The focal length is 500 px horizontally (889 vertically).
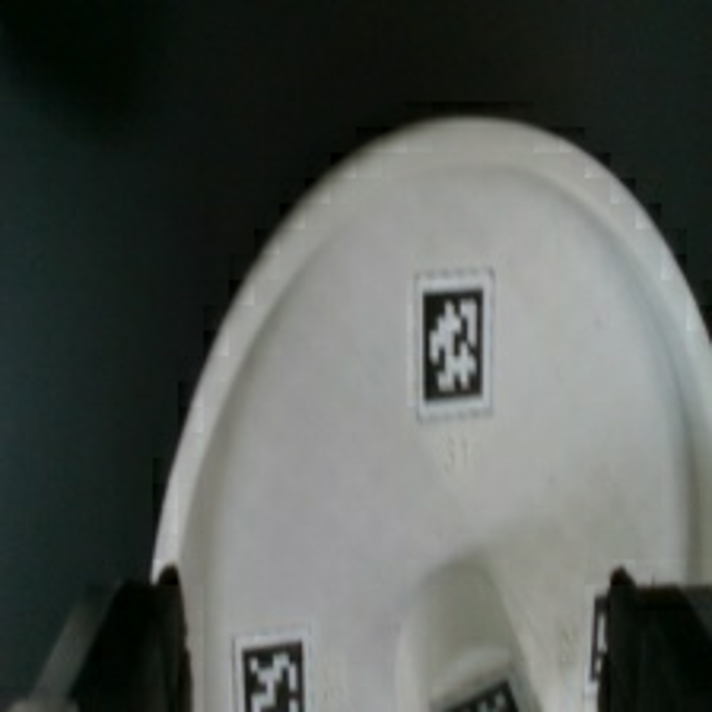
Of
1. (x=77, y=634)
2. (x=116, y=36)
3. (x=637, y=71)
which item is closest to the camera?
(x=77, y=634)

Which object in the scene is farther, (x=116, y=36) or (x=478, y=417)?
(x=478, y=417)

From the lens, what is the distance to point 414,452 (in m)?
0.167

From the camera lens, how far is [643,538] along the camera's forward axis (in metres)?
0.183

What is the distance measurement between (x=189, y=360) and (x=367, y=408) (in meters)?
0.056

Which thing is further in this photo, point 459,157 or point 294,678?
point 294,678

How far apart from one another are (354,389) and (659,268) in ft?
0.323

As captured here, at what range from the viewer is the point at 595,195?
153 mm

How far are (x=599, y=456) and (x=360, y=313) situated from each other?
0.089 metres

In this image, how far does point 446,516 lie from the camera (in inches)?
6.75

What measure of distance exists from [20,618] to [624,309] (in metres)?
0.205

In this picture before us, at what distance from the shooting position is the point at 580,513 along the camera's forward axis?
178mm

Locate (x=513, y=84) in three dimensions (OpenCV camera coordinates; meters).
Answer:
(0.048, -0.047, 0.158)

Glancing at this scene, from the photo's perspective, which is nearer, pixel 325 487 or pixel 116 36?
pixel 116 36

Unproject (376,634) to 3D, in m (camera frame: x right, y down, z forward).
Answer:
(0.005, 0.056, 0.175)

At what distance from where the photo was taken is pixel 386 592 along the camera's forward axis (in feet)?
0.567

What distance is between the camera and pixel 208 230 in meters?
0.152

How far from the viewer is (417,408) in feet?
0.539

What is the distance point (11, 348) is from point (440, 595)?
0.141 m

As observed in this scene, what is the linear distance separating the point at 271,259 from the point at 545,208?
8.5 cm

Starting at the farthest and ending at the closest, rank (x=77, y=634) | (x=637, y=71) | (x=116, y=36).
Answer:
1. (x=637, y=71)
2. (x=116, y=36)
3. (x=77, y=634)

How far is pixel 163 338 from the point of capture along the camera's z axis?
154 mm

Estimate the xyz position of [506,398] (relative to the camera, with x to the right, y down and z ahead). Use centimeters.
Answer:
(4.9, 0.9, 16.8)
